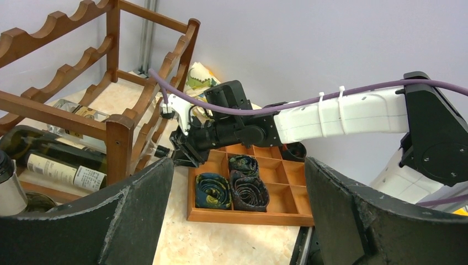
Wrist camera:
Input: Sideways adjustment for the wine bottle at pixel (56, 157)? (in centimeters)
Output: 33.3 centimeters left
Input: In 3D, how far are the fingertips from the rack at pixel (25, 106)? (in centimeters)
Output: around 29.6 centimeters
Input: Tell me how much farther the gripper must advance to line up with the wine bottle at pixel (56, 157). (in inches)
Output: around 6.3 inches
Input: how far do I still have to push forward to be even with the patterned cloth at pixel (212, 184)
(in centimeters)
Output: around 17.5 centimeters
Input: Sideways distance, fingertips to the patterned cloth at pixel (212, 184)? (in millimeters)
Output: 58 millimeters left
